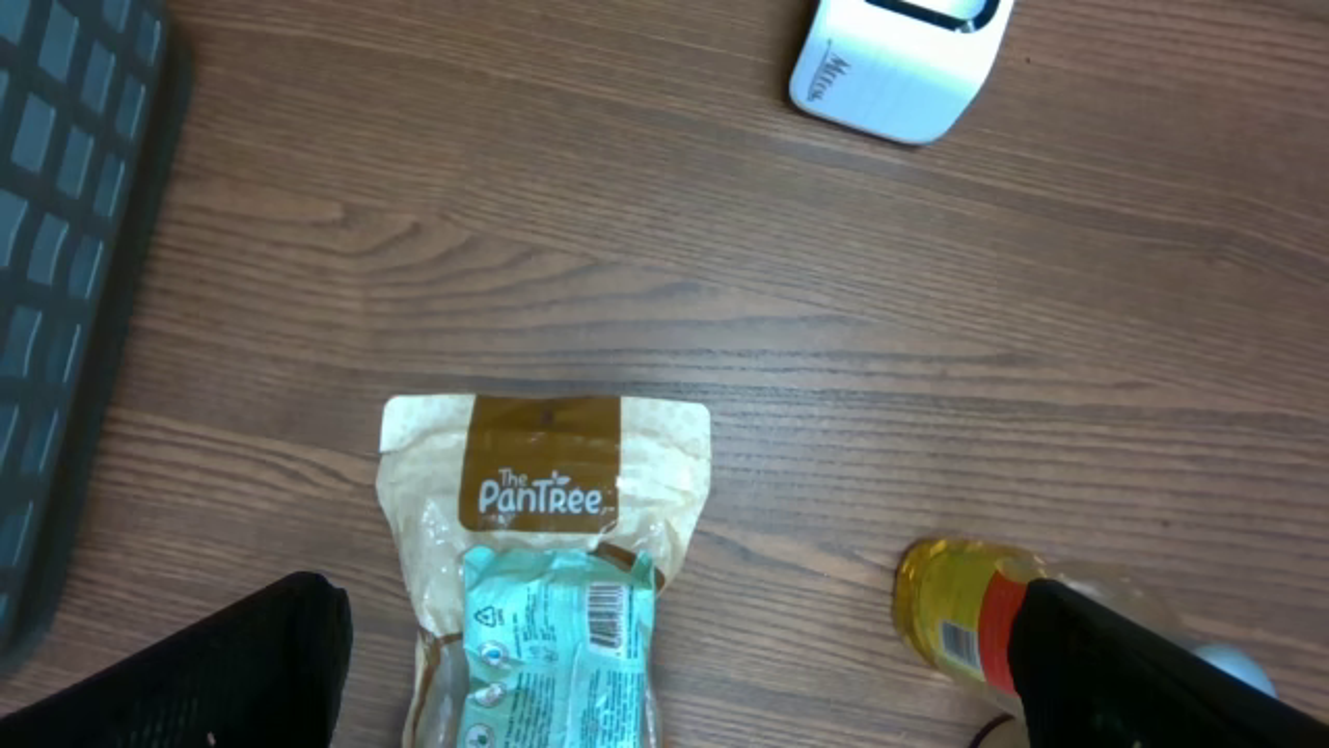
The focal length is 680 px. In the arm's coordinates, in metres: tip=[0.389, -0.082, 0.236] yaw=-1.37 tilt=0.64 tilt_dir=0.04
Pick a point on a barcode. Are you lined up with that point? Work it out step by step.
Barcode: at (607, 599)
Going straight down, the gripper lands at: (609, 531)
Gap right in the picture ≈ -0.001 m
Gap up in the picture ≈ -0.025 m
Picture right, in the arm's axes = (cos(yaw), sin(yaw)) = (cos(-1.37), sin(-1.37)) = (0.199, -0.980)
Picture up, in the arm's axes = (-sin(yaw), cos(yaw)) = (0.980, 0.199)
Move = gap right × picture right + gap up × picture up = -0.001 × (0.199, -0.980) + (-0.025) × (0.980, 0.199) = (-0.025, -0.004) m
Target = tip + move = (0.389, -0.082) + (-0.025, -0.004) = (0.364, -0.086) m
Distance to move = √((-0.025)² + (-0.004)²) = 0.025 m
Lined up (within 0.02 m)? 0.025 ≥ 0.02, so no
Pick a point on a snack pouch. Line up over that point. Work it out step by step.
Snack pouch: at (543, 491)
Going straight down, the gripper lands at: (609, 531)
Gap right in the picture ≈ -0.029 m
Gap up in the picture ≈ 0.017 m
Picture right, in the arm's axes = (cos(yaw), sin(yaw)) = (cos(-1.37), sin(-1.37)) = (0.199, -0.980)
Picture up, in the arm's axes = (-sin(yaw), cos(yaw)) = (0.980, 0.199)
Move = gap right × picture right + gap up × picture up = -0.029 × (0.199, -0.980) + 0.017 × (0.980, 0.199) = (0.011, 0.032) m
Target = tip + move = (0.389, -0.082) + (0.011, 0.032) = (0.400, -0.050) m
Distance to move = √(0.011² + 0.032²) = 0.034 m
Lined up to begin with (within 0.02 m)? 0.034 ≥ 0.02, so no
